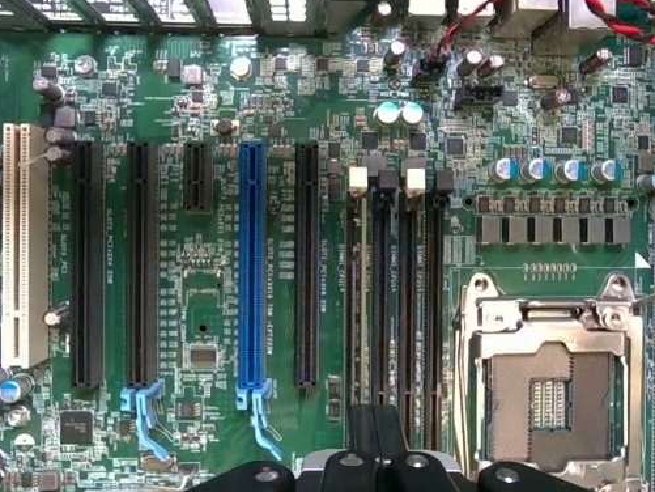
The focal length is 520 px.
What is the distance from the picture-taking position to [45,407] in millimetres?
197

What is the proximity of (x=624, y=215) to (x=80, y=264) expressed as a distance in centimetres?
21.1

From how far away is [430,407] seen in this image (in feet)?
0.660

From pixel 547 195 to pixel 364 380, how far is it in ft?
0.336

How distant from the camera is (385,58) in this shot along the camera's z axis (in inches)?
7.68

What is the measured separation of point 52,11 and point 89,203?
0.075 meters

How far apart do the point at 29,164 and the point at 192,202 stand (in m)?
0.057

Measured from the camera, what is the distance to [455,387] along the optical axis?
0.201 metres

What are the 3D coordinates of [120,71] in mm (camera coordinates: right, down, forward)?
(-79, -67, 194)

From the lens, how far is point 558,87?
0.657 feet

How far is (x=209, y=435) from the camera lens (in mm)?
200

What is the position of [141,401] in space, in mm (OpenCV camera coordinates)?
(-66, 55, 185)

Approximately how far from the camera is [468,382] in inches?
7.91

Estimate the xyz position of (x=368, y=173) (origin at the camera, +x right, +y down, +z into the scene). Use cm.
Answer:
(1.5, -2.8, 19.5)

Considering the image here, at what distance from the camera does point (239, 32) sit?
0.637ft

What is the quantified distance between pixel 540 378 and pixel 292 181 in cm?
12.4

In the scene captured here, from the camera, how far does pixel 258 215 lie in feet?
0.624

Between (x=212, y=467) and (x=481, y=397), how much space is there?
107mm
